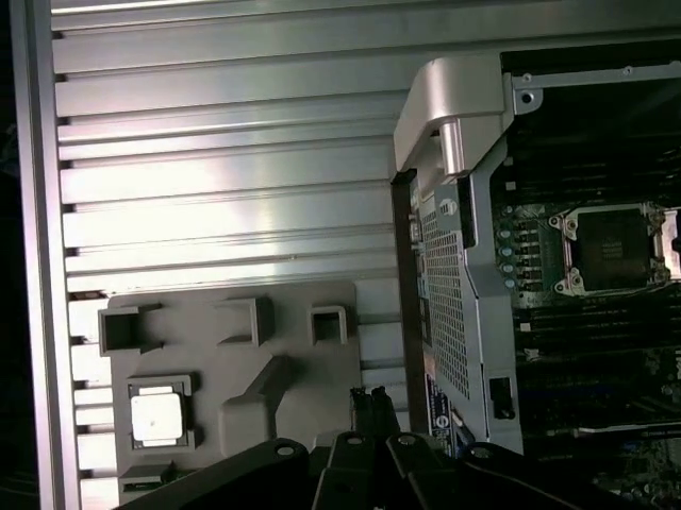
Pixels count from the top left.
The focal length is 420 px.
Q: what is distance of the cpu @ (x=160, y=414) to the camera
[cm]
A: Approximately 35.1 centimeters
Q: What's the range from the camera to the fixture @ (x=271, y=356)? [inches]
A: Approximately 14.4 inches
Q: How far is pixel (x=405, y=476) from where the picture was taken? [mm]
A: Approximately 93 millimeters
